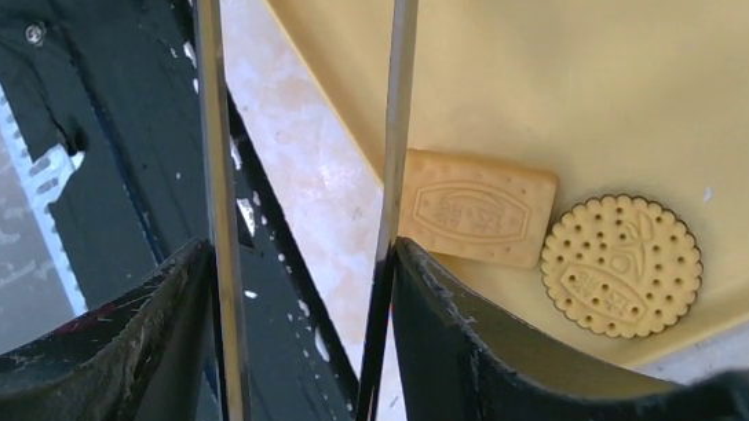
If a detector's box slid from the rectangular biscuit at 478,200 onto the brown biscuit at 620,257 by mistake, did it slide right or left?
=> right
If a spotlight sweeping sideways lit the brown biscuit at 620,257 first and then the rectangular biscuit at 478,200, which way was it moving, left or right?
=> left
